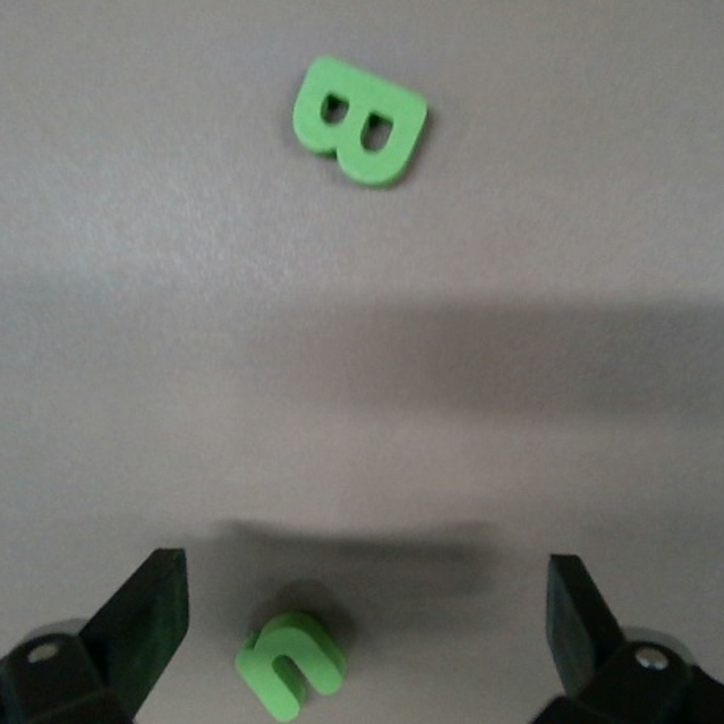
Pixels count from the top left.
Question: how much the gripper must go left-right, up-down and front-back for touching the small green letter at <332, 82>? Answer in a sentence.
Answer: The displacement from the fingertips to the small green letter at <332, 82> in the end-effector frame is 0.008 m to the left, 0.129 m up and 0.003 m back.

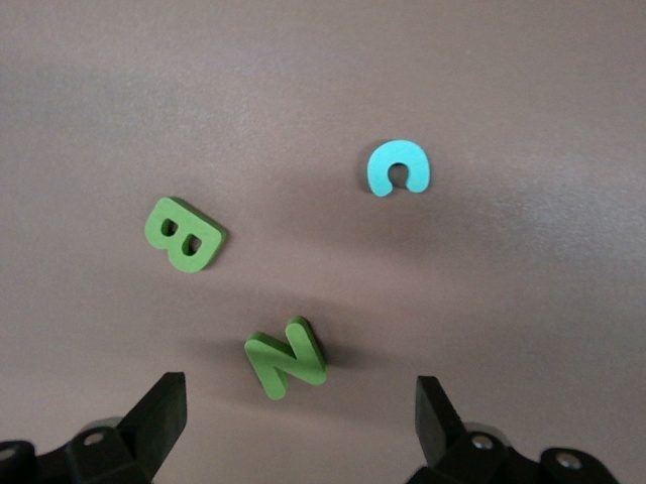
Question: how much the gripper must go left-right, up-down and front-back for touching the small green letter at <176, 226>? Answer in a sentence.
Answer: The displacement from the fingertips to the small green letter at <176, 226> in the end-effector frame is 0.056 m to the left, 0.070 m up and 0.013 m forward.

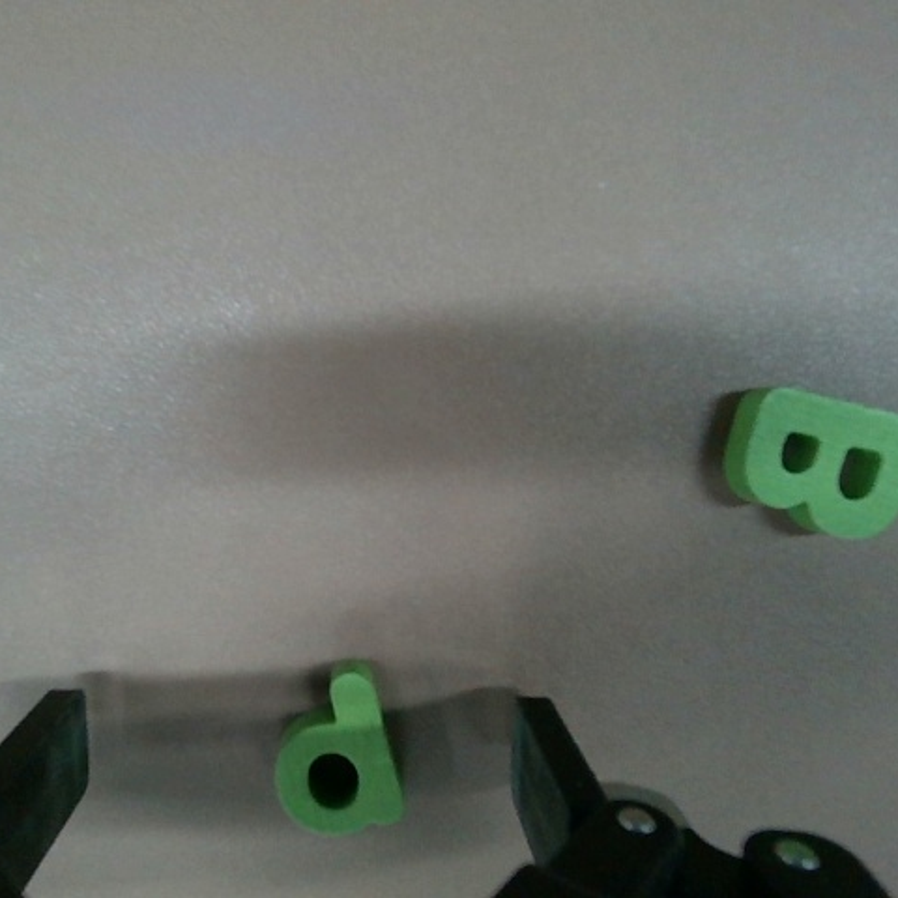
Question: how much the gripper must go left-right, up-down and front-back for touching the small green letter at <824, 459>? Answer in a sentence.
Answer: The displacement from the fingertips to the small green letter at <824, 459> in the end-effector frame is 0.100 m to the right, 0.064 m up and 0.024 m back.

